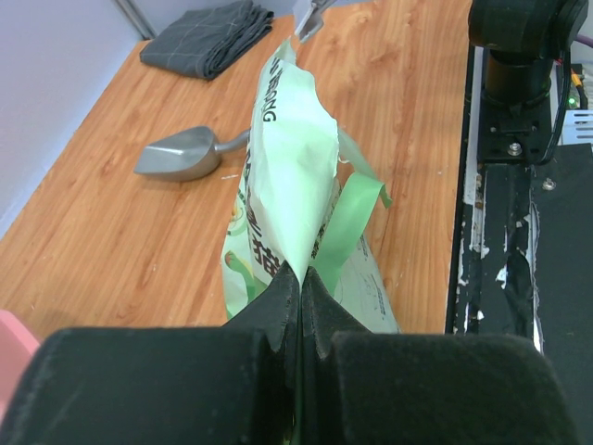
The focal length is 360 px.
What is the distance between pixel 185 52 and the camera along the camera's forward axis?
678 millimetres

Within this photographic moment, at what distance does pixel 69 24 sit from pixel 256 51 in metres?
0.391

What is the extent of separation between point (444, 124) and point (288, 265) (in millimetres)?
374

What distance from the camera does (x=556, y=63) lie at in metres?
0.406

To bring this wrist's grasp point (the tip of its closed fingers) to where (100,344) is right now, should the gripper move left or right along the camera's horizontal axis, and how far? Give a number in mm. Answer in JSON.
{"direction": "left", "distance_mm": 18}

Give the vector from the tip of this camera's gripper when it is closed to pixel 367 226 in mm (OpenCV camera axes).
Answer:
(72, -18, 247)

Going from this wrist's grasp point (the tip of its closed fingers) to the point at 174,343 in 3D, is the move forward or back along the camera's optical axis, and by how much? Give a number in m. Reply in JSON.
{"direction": "back", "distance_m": 0.116}

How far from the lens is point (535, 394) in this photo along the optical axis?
0.102 ft

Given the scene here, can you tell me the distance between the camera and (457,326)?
319 millimetres

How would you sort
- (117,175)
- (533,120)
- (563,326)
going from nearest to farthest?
(563,326)
(533,120)
(117,175)

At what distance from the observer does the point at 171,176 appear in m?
0.512

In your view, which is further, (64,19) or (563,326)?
(64,19)

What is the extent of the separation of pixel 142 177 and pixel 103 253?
0.133 metres

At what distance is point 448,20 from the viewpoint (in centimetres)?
52.4

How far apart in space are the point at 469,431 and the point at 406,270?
13.45 inches

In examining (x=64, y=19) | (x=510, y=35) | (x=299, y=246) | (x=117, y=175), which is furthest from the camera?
(x=64, y=19)

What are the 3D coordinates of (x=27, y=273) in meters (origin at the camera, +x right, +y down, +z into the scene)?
(-0.416, 0.073, 0.541)

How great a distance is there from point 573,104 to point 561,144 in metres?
0.061

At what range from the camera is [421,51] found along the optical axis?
50.9 cm

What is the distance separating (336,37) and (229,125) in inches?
9.08

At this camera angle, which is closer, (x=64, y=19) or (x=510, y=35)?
(x=510, y=35)

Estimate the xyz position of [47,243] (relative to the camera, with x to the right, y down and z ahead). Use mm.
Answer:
(-399, 27, 561)

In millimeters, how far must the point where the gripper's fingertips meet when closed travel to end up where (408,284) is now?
229

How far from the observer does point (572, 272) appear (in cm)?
30.7

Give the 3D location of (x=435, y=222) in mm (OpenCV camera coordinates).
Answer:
(138, -4, 374)

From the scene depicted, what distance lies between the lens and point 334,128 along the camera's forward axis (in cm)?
16.3

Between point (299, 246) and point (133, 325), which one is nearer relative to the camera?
point (299, 246)
